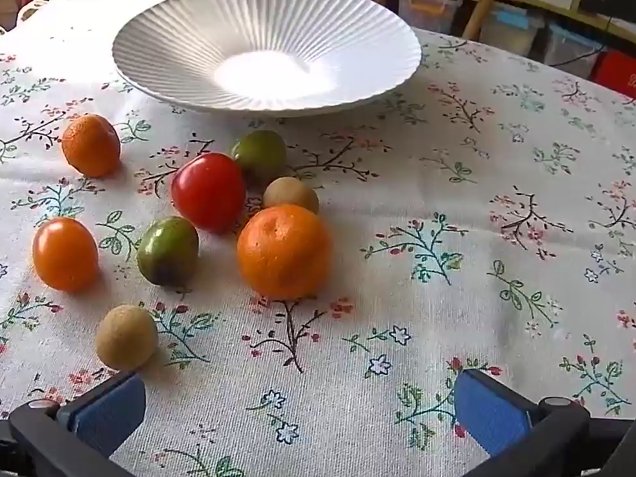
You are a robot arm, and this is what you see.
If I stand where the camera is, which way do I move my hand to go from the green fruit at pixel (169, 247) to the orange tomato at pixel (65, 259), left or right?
Left.

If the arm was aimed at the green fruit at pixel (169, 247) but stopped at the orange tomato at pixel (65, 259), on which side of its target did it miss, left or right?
Left.

